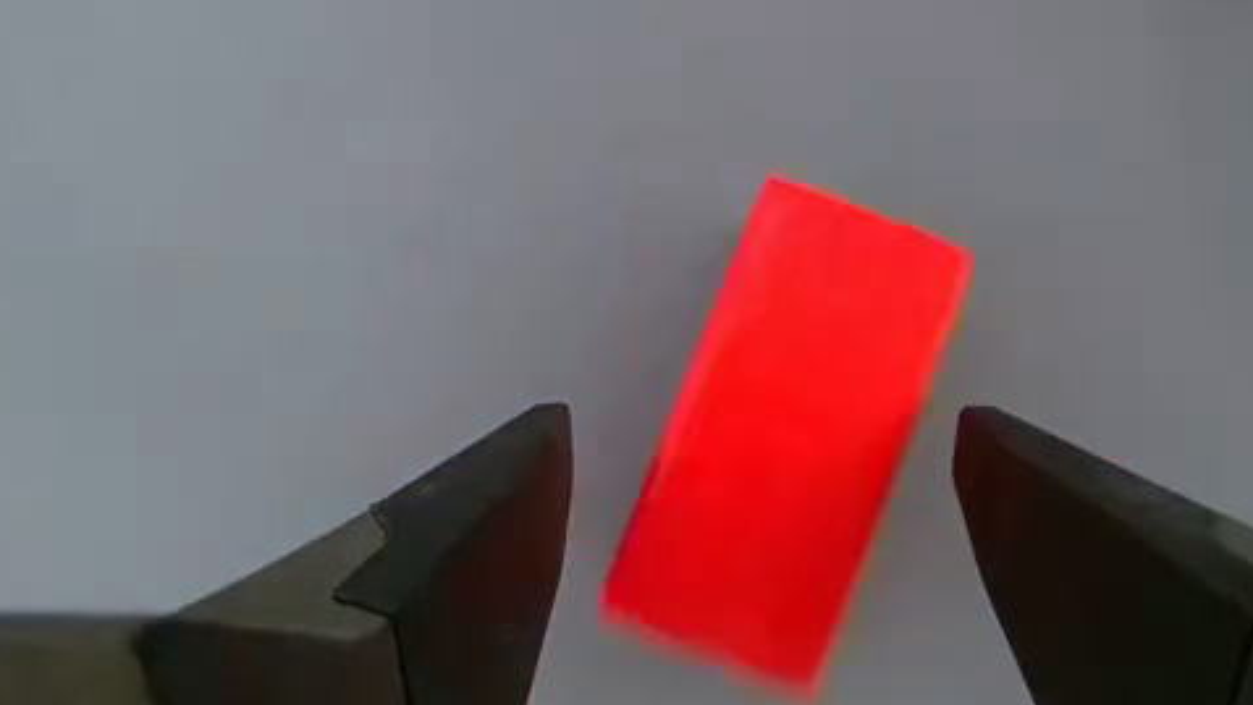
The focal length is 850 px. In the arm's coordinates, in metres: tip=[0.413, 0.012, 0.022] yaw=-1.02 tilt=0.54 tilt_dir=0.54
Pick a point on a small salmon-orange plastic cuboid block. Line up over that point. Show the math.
Small salmon-orange plastic cuboid block: pixel (829, 323)
Going straight down, the gripper lands at: (767, 455)
Gap right in the picture ≈ 0.008 m
Gap up in the picture ≈ 0.017 m
Picture right, in the arm's axes = (cos(yaw), sin(yaw)) = (cos(-1.02), sin(-1.02)) = (0.523, -0.852)
Picture up, in the arm's axes = (-sin(yaw), cos(yaw)) = (0.852, 0.523)
Move = gap right * picture right + gap up * picture up = 0.008 * (0.523, -0.852) + 0.017 * (0.852, 0.523) = (0.019, 0.002) m
New position = tip + move = (0.413, 0.012) + (0.019, 0.002) = (0.432, 0.014) m
Distance to move = sqrt(0.019^2 + 0.002^2) = 0.019 m
Lined up before moving (within 0.02 m)? 0.019 < 0.02, so yes
